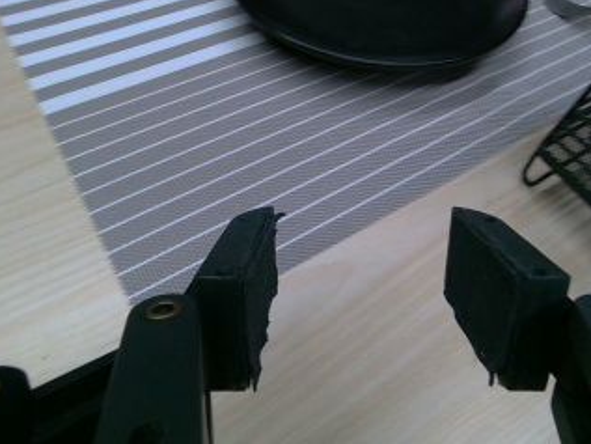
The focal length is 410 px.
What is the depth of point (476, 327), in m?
0.087
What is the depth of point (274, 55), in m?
0.264
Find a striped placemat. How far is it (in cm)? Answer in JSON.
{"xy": [209, 125], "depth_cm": 22.9}
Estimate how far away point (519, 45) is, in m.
0.288
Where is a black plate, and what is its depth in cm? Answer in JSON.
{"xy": [371, 32], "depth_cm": 27.0}
